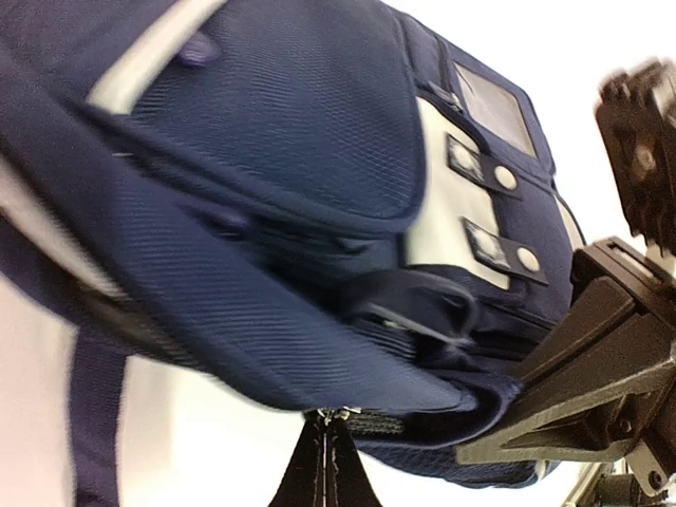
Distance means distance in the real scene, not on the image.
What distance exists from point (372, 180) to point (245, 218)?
49mm

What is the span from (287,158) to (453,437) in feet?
0.330

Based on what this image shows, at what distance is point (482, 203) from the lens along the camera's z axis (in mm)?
180

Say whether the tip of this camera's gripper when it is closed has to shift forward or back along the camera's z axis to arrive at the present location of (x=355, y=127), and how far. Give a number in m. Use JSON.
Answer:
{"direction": "forward", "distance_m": 0.036}

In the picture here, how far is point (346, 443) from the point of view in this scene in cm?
7.7

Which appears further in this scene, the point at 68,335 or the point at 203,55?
the point at 68,335

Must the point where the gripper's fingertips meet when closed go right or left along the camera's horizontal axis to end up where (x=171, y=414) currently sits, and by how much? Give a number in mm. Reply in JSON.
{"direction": "left", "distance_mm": 84}

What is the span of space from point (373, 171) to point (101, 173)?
0.290ft

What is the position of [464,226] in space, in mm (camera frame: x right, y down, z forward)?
(63, -9, 160)

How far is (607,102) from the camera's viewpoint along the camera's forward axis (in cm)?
6.9

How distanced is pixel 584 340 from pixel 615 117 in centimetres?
7.2

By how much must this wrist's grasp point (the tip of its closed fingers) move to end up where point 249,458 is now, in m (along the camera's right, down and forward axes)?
(-0.046, 0.070, 0.085)

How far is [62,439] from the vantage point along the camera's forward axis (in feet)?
0.413

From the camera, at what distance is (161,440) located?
0.155 metres

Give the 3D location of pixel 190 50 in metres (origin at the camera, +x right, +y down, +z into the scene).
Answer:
(-0.048, -0.068, 0.106)

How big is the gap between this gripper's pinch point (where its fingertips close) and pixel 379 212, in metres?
0.071

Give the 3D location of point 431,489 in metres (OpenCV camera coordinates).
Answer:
(0.082, 0.194, 0.235)

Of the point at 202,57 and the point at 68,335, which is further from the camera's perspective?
the point at 68,335

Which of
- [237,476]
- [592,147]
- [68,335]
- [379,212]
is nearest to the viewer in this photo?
[379,212]

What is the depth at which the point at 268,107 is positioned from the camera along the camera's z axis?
0.113 meters

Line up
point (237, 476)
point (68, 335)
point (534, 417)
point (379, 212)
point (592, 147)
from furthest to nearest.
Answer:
point (592, 147), point (237, 476), point (68, 335), point (379, 212), point (534, 417)

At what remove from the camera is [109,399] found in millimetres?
148

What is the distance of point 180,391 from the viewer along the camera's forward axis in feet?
0.562

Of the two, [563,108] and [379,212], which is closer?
[379,212]

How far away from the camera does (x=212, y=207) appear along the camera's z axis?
9.4 cm

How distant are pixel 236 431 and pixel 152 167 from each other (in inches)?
6.16

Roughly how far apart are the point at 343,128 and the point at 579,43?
756mm
